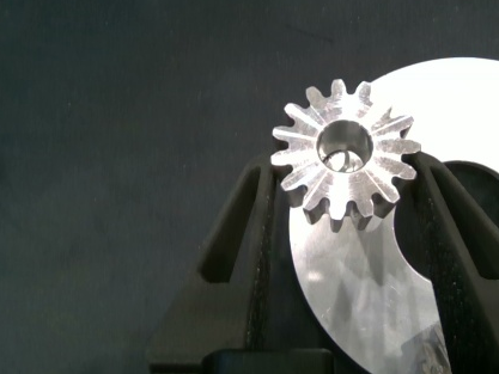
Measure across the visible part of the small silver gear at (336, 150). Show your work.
Physical span: about 4.0 cm
Opposite edges: (285, 109), (397, 199)
Span in pixels = sqrt((397 - 285)^2 + (199 - 109)^2) = 144 px
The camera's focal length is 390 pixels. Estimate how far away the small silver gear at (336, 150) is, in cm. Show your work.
Depth = focal length * physical span / span in pixels = 390 * 4.0 / 144 = 10.8 cm
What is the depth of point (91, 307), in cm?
18.7
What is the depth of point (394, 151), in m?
0.11
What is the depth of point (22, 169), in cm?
20.3
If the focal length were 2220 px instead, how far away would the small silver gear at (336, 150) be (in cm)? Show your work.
Depth = focal length * physical span / span in pixels = 2220 * 4.0 / 144 = 61.7 cm
